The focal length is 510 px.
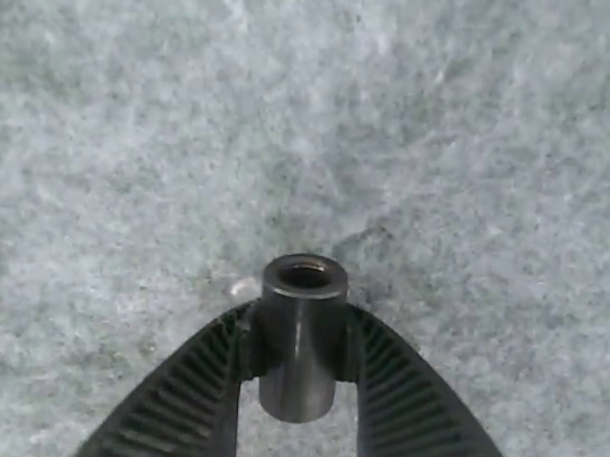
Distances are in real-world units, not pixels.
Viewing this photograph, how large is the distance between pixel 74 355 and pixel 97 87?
2.59 inches

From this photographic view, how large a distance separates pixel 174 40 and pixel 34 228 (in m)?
0.06

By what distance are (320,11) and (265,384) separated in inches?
3.40

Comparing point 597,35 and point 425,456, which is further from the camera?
point 597,35

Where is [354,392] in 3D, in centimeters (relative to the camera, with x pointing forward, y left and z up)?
(13.0, -1.3, -4.2)

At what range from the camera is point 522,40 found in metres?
0.12

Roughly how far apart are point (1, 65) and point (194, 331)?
7.6cm

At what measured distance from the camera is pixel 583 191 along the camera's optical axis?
0.12 meters

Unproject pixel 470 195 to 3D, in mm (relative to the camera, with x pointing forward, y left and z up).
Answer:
(122, -40, 8)

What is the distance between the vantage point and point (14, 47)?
0.393ft

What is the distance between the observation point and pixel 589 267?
124 millimetres

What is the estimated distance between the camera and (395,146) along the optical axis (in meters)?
0.12

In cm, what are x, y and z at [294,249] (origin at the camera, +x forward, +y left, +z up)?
(12.5, 0.2, -0.5)

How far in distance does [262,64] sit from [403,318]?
7.1 centimetres

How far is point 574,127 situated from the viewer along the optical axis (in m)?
0.12

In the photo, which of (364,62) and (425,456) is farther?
(364,62)

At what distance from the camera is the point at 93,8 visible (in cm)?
11.9

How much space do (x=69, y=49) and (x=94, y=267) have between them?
51 millimetres

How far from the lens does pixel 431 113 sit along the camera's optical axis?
11.9 cm

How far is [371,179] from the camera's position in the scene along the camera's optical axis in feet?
0.40
